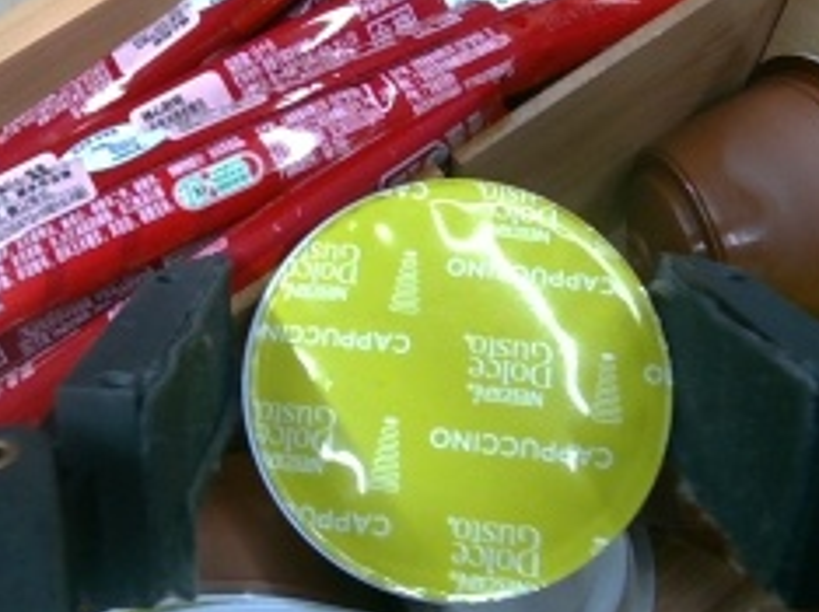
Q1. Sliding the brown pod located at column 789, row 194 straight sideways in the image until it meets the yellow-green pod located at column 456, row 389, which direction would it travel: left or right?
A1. left

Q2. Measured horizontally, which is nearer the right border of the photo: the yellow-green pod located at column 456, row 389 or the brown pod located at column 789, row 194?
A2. the brown pod

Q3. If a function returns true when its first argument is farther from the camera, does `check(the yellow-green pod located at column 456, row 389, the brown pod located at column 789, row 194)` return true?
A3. no

